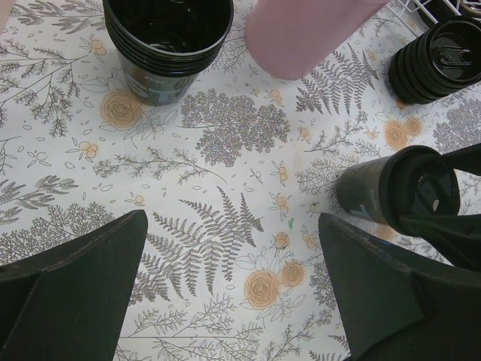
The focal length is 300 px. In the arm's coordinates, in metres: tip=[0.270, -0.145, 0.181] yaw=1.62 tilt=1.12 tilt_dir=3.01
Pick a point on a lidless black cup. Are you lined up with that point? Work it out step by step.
Lidless black cup: at (409, 182)
Going straight down, the gripper lands at: (176, 232)
Gap right in the picture ~ 0.188 m
Gap up in the picture ~ 0.045 m
Picture right, in the arm's axes = (cos(yaw), sin(yaw)) = (cos(1.62), sin(1.62)) = (-0.049, 0.999)
Picture up, in the arm's axes = (-sin(yaw), cos(yaw)) = (-0.999, -0.049)
Move = gap right * picture right + gap up * picture up = 0.188 * (-0.049, 0.999) + 0.045 * (-0.999, -0.049) = (-0.054, 0.186) m
Goal = tip + move = (0.270, -0.145) + (-0.054, 0.186) = (0.216, 0.041) m
Length of the move = sqrt((-0.054)**2 + 0.186**2) = 0.194 m
Lined up (within 0.02 m)? 0.194 >= 0.02, so no
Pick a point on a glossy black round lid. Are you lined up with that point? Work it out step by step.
Glossy black round lid: at (455, 39)
Going straight down, the gripper lands at: (176, 232)
Gap right in the picture ~ 0.336 m
Gap up in the picture ~ 0.254 m
Picture right, in the arm's axes = (cos(yaw), sin(yaw)) = (cos(1.62), sin(1.62)) = (-0.049, 0.999)
Picture up, in the arm's axes = (-sin(yaw), cos(yaw)) = (-0.999, -0.049)
Move = gap right * picture right + gap up * picture up = 0.336 * (-0.049, 0.999) + 0.254 * (-0.999, -0.049) = (-0.270, 0.323) m
Goal = tip + move = (0.270, -0.145) + (-0.270, 0.323) = (0.000, 0.178) m
Length of the move = sqrt((-0.270)**2 + 0.323**2) = 0.421 m
Lined up (within 0.02 m)? 0.421 >= 0.02, so no
